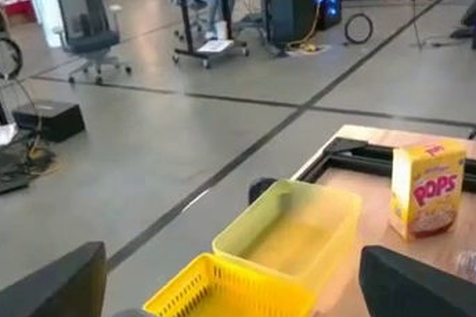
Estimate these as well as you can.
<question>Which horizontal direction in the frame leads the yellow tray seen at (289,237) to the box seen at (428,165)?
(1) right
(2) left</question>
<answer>1</answer>
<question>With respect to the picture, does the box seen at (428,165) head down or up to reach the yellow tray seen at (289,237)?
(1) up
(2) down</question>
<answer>2</answer>
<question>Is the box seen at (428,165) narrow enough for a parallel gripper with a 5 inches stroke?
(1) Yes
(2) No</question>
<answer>1</answer>
